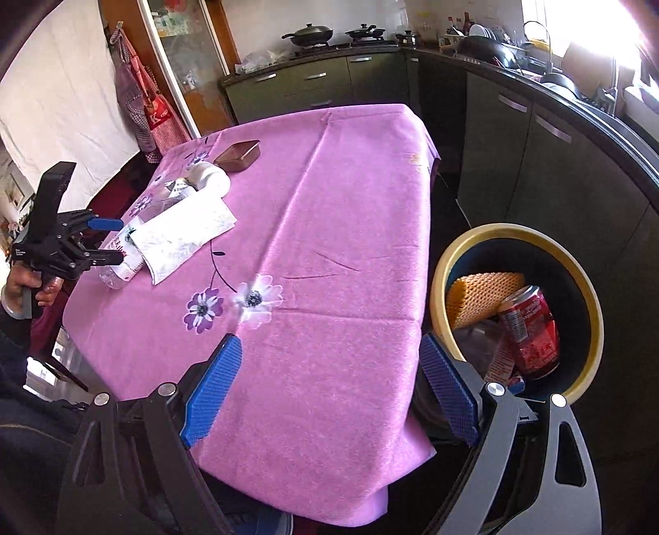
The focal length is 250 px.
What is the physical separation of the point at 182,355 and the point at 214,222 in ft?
0.527

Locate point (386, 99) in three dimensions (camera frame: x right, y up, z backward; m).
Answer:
(0.413, 1.202, -1.443)

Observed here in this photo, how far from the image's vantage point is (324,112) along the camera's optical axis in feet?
1.383

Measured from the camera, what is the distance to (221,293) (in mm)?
226

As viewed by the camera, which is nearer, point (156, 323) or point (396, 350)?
point (396, 350)

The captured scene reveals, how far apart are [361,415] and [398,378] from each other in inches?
1.33

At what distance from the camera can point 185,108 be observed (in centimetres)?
97.7

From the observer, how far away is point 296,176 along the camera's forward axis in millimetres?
325

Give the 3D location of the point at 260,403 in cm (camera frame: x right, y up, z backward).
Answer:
(-4.7, -9.3, -15.8)

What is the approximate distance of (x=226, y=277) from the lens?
237mm

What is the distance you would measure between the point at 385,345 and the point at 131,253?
30.4 cm

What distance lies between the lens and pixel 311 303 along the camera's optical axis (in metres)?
0.201

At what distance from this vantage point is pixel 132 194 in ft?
4.592

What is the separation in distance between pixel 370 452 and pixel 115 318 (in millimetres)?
322

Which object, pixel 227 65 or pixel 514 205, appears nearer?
pixel 514 205

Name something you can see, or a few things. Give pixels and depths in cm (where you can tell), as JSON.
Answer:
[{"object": "red can", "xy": [531, 329], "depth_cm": 22.0}, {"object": "yellow-rimmed trash bin", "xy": [441, 264], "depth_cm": 24.7}, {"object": "water bottle", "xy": [124, 264]}, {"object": "table", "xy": [330, 247], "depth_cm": 23.3}]

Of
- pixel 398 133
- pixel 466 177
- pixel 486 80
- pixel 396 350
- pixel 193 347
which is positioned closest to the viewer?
pixel 396 350

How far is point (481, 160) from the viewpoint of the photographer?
30.03 inches
